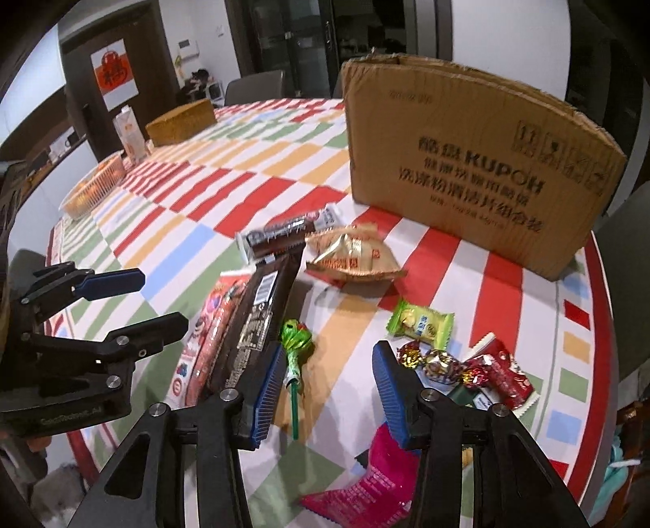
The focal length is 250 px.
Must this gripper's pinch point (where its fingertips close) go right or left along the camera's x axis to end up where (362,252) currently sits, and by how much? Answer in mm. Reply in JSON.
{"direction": "right", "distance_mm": 22}

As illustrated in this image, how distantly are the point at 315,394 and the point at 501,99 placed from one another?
227mm

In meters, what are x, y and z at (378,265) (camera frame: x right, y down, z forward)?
(0.034, -0.010, 0.168)

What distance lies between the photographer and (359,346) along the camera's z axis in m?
0.166

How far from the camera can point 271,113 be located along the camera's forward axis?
0.556 meters

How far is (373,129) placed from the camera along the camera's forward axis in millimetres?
177

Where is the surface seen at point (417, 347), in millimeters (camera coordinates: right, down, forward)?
(59, 46, 156)

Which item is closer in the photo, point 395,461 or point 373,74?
point 395,461

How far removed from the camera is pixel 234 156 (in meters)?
0.390

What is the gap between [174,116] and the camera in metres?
0.492

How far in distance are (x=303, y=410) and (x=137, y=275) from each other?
155 mm

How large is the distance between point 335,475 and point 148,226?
38.0 cm

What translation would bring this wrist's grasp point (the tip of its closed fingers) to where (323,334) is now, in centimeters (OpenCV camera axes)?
(-0.4, 0.2, 4.5)

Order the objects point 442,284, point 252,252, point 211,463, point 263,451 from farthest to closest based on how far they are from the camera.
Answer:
1. point 252,252
2. point 442,284
3. point 263,451
4. point 211,463

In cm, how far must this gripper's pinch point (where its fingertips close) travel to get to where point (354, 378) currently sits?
4.0

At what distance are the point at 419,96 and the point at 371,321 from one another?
16.7cm

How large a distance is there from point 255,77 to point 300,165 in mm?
777

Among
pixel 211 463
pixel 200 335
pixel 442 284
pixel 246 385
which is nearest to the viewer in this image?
pixel 211 463

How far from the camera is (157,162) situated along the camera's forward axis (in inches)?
19.44

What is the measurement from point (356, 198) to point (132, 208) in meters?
0.411

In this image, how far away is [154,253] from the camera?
0.840 feet

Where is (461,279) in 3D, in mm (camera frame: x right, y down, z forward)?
(110, 0, 188)

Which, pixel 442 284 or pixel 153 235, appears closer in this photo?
pixel 442 284

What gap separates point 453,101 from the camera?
121 mm

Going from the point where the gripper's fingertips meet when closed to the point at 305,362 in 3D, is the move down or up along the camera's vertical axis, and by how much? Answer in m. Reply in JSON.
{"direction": "down", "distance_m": 0.019}

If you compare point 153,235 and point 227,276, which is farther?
point 153,235

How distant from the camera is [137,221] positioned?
31.6 cm
